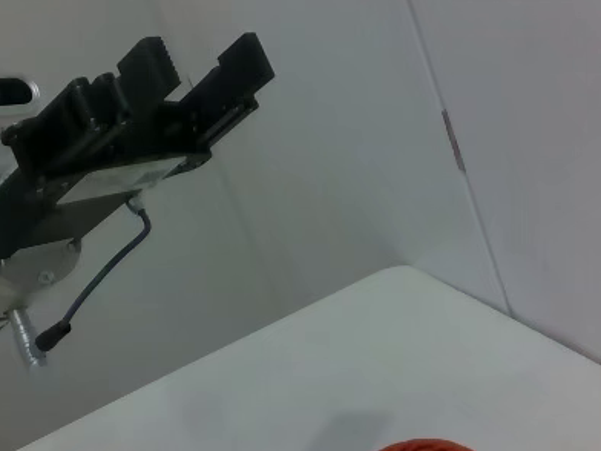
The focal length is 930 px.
[request] Does the camera see the surface at (546,330) from a shorter distance than the surface at (224,361)?
A: Yes
B: No
[reply] A
[request] Report the depth value at the surface at (313,209).
A: 1.766 meters
B: 0.981 meters
[reply] B
[request] Compute the depth of the surface at (57,151) in camera coordinates.
A: 0.161 meters
B: 0.073 meters
C: 0.351 meters
D: 0.034 meters
[reply] C
[request] Estimate how far from the lens the surface at (348,148) is.
A: 0.815 meters
B: 2.299 meters
C: 1.369 meters
[reply] A
[request] Need to know the nearer one: the surface at (472,304) or the surface at (289,212).
A: the surface at (289,212)
B: the surface at (472,304)
[reply] B
[request] Judging from the image, how far is the surface at (348,148) from the surface at (313,209)?
A: 0.176 meters
B: 0.335 meters
[reply] A
